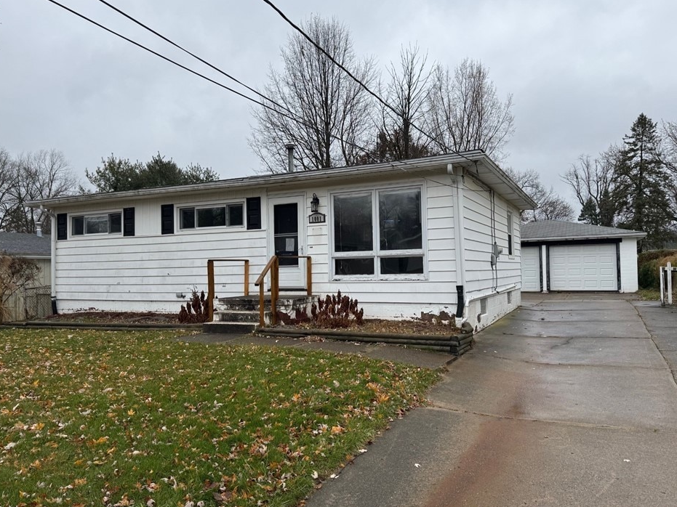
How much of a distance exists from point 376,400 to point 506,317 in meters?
7.59

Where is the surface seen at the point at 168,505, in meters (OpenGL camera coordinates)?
(-0.98, -1.45, -2.68)

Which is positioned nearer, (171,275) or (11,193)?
(171,275)

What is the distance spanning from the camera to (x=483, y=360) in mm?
6573

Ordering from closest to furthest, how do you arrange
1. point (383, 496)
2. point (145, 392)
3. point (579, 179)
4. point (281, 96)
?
1. point (383, 496)
2. point (145, 392)
3. point (281, 96)
4. point (579, 179)

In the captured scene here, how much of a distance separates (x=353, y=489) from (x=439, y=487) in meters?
0.56

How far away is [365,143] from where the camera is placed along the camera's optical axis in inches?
865

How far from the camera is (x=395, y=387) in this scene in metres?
4.91

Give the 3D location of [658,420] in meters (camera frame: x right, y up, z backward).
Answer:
(2.87, -1.50, -4.18)

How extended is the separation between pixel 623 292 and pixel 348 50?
15454 mm

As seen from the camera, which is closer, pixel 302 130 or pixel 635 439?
pixel 635 439

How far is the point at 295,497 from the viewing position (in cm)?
286

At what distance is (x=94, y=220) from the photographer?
11592 millimetres

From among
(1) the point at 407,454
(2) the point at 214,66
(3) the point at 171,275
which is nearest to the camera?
(1) the point at 407,454

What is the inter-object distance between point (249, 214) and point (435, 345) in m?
5.02

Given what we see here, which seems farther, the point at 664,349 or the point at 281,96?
the point at 281,96

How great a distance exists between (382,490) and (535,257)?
19.2 m

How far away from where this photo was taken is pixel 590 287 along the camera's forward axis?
19.3m

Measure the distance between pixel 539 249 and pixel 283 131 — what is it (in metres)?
12.7

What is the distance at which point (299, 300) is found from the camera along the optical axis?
864cm

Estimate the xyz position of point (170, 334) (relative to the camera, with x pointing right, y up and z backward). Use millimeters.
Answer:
(-3017, -1453, -8365)

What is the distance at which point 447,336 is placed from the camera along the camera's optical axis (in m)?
6.75

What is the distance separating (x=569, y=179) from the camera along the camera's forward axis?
45.1 meters
